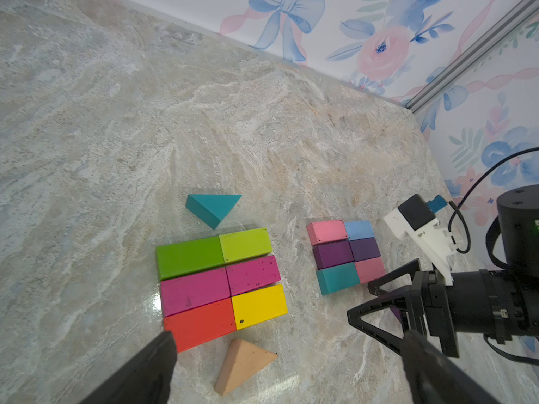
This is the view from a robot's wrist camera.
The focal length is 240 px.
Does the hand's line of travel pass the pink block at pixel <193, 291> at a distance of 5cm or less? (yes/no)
No.
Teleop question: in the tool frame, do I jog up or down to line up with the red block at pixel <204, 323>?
Down.
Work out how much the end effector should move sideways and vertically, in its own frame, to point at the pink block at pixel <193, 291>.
Left 9.2cm / down 8.1cm.
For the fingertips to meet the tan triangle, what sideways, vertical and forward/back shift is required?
Left 3.9cm / down 12.3cm / forward 7.0cm.
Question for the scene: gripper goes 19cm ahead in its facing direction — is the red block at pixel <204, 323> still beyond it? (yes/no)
No.
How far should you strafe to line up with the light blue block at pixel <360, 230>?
Right 11.1cm.
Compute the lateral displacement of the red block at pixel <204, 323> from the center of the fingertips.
Left 7.9cm.
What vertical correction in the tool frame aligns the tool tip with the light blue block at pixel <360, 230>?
Down 11.5cm.
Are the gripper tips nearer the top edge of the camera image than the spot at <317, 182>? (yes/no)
No.
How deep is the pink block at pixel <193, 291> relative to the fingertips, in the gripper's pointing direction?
10.4cm.
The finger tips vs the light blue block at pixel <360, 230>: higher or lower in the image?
Lower.
